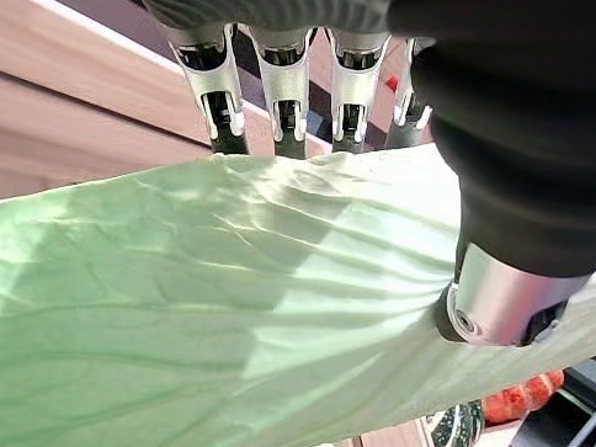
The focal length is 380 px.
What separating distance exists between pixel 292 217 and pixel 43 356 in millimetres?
72

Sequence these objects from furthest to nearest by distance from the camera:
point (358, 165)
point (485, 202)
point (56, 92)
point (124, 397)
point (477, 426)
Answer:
1. point (477, 426)
2. point (56, 92)
3. point (358, 165)
4. point (124, 397)
5. point (485, 202)

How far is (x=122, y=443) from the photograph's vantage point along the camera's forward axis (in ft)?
0.317

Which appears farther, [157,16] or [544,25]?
[157,16]

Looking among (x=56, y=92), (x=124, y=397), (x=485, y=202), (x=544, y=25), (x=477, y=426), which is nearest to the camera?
(x=544, y=25)

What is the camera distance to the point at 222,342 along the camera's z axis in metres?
0.104

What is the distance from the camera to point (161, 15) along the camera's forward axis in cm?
9.6

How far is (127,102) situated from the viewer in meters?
0.316

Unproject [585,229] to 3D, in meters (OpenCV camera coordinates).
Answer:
(0.045, 0.001, 0.058)

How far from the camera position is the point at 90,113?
1.044 ft

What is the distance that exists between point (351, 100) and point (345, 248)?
5.9 cm

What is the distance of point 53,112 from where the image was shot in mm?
311

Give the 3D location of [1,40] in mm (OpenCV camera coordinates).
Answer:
(-181, -113, 250)

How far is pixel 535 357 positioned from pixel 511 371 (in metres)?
0.010

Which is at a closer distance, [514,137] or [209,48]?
[514,137]

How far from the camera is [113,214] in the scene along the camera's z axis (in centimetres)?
11.5

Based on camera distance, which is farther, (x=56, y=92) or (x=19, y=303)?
(x=56, y=92)

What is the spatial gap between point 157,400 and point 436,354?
0.078 meters

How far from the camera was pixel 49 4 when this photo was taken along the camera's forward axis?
0.239m

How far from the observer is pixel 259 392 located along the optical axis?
0.337 feet

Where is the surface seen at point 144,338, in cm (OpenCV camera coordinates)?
(-3.9, 3.0, 10.3)

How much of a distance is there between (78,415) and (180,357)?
25mm

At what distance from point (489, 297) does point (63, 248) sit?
0.109 meters
